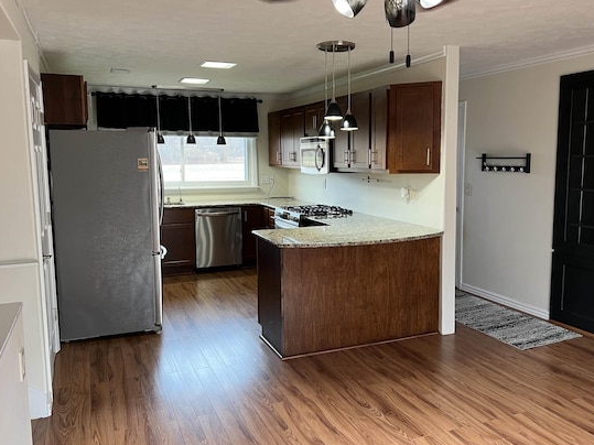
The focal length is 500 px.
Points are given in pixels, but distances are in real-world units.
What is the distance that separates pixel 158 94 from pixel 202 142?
87 cm

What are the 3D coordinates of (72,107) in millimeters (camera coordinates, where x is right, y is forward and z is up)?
(-1716, 3805, 880)

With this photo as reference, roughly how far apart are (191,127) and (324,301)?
373 cm

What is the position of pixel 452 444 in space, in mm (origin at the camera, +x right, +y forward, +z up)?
(799, 2560, -1141)

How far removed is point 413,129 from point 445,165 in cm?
39

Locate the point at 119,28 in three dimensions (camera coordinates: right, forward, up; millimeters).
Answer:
(-1153, 3226, 1265)

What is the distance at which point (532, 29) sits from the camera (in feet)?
10.7

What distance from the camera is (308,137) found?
18.1ft

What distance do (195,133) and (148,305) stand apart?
3080 mm

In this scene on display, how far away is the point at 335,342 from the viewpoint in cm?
379

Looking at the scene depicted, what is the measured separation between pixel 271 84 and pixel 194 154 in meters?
1.62

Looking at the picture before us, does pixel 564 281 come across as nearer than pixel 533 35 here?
No

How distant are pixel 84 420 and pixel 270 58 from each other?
10.1ft

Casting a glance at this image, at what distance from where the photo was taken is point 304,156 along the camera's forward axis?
18.3ft

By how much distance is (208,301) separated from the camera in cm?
513

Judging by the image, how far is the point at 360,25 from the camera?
10.4 feet

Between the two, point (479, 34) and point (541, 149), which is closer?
point (479, 34)

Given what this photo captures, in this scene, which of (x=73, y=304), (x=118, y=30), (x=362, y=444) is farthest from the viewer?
(x=73, y=304)

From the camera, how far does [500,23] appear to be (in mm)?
3109

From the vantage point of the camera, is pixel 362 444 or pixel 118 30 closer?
pixel 362 444

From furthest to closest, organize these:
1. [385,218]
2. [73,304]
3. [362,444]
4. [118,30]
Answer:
[385,218]
[73,304]
[118,30]
[362,444]

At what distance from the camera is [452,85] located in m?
3.86

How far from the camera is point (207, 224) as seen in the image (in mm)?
6255
